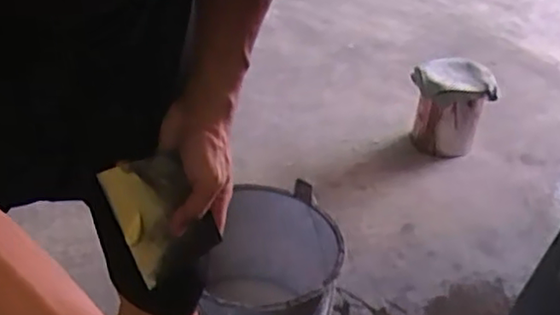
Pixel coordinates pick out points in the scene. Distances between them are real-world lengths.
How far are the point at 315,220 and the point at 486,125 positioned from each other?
1.14m

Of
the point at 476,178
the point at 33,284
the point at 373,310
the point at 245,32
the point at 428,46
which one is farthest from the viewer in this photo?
the point at 428,46

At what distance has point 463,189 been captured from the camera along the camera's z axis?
1769 millimetres

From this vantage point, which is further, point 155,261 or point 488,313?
point 488,313

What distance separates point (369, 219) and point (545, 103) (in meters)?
0.97

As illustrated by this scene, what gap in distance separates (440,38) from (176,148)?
2404mm

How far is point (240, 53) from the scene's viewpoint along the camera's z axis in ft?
1.89

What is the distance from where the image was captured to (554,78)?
2.47 meters

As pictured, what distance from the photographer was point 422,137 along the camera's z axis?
1938 millimetres

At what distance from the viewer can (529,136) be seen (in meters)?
2.09

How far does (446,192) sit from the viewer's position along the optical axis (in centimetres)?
174.2

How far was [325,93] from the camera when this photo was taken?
2.23 metres

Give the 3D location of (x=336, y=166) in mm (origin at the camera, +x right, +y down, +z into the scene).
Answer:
(158, 28, 1859)

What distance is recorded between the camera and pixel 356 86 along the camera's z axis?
2300 mm

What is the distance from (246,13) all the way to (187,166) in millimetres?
146

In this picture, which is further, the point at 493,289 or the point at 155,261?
the point at 493,289

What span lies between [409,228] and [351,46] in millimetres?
1163

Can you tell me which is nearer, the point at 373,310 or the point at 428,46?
the point at 373,310

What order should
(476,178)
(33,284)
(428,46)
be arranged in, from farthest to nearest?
(428,46) > (476,178) > (33,284)

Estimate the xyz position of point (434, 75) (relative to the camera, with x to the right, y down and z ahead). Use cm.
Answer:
(42.3, -22.7, 186.3)

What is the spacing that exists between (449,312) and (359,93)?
1.02 metres

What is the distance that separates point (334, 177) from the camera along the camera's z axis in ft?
6.01

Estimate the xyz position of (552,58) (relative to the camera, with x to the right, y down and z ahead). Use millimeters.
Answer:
(1059, -385, 2687)
